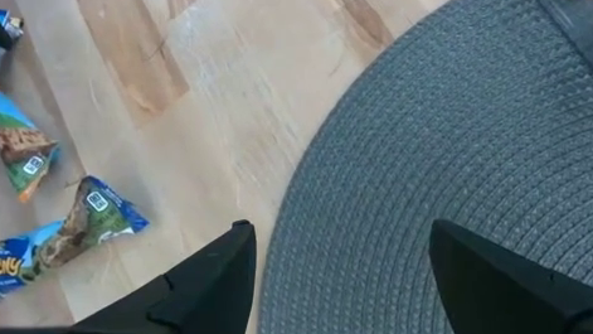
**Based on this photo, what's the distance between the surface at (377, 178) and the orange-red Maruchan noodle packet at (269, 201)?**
I don't see the orange-red Maruchan noodle packet anywhere in the frame.

**Find which of the surface at (120, 67) and the surface at (349, 183) lies farther from the camera.**
The surface at (120, 67).

